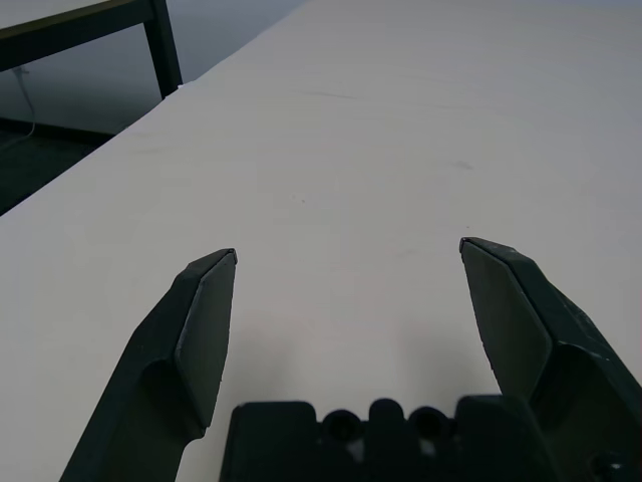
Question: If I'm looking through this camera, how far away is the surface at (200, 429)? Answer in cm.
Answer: 9

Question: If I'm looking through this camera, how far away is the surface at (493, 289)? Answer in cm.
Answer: 10

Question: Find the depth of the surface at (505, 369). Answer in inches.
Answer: 4

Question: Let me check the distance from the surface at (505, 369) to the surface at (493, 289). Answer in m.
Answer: 0.02

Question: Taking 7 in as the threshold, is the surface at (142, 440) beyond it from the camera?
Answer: No.

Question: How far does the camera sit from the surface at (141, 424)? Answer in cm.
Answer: 7

